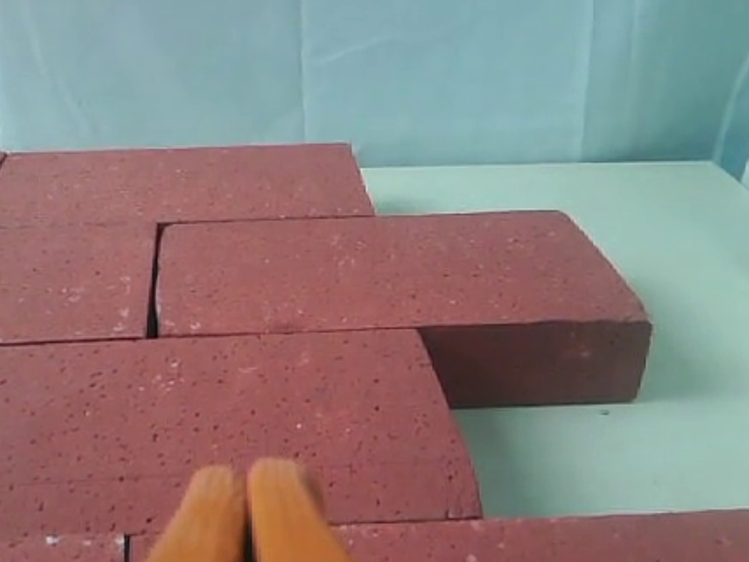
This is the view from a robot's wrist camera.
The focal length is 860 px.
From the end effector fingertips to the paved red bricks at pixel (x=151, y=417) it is 0.233 meters.
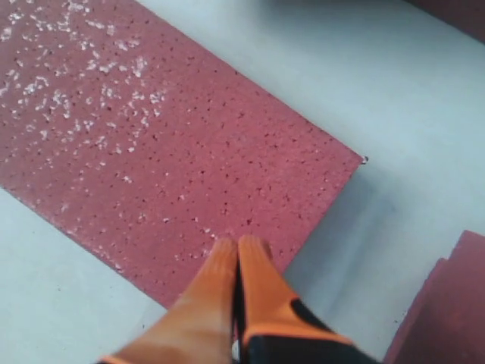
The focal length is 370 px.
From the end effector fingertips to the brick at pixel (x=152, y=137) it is 0.094 meters.
